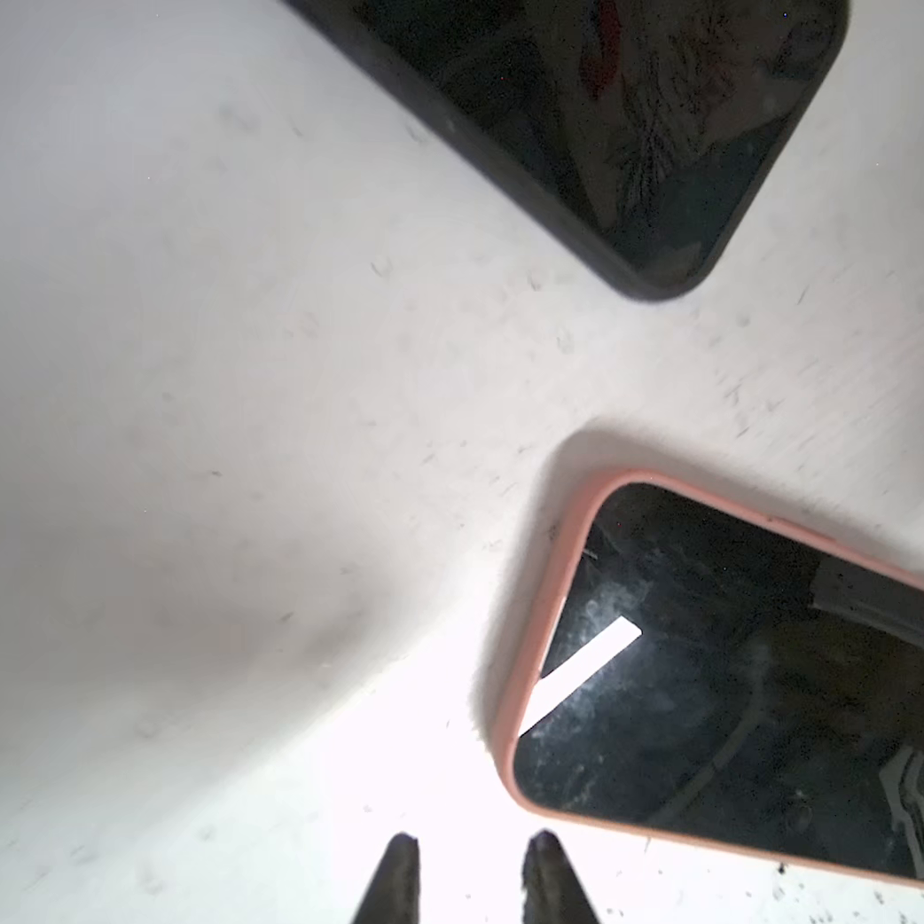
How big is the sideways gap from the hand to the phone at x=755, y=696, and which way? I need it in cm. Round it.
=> I'd say 7 centimetres to the right.
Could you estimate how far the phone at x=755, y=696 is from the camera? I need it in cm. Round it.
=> The camera is 14 centimetres from the phone at x=755, y=696.
